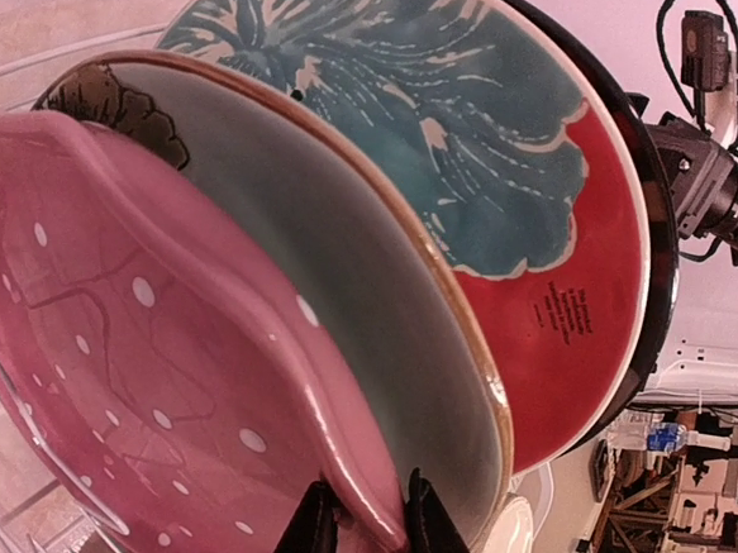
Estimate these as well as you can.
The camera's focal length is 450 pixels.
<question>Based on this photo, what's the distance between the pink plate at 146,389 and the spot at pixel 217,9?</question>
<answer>approx. 12.1 cm</answer>
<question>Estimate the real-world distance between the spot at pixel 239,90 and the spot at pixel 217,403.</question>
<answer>approx. 6.7 cm</answer>
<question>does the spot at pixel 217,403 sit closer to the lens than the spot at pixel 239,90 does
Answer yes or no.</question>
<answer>no</answer>
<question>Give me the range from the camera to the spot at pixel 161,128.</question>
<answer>approx. 9.3 cm</answer>
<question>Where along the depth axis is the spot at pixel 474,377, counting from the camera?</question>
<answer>approx. 7.9 cm</answer>
